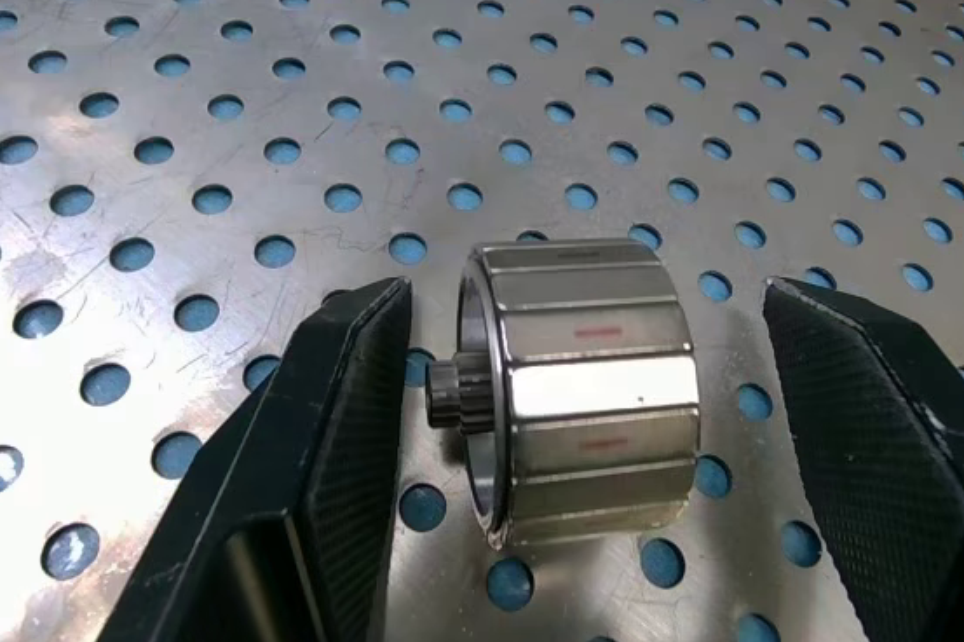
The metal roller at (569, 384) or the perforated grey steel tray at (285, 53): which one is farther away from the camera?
perforated grey steel tray
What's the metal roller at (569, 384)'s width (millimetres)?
35
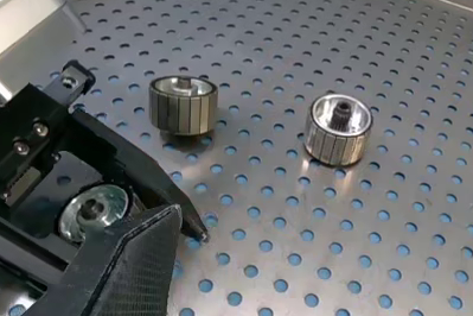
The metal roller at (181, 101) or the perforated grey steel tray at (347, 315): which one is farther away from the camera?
metal roller
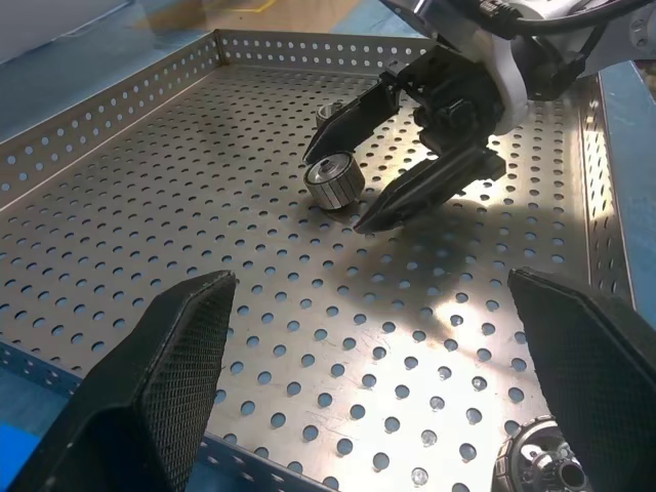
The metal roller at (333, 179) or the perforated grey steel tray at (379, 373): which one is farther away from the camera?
metal roller
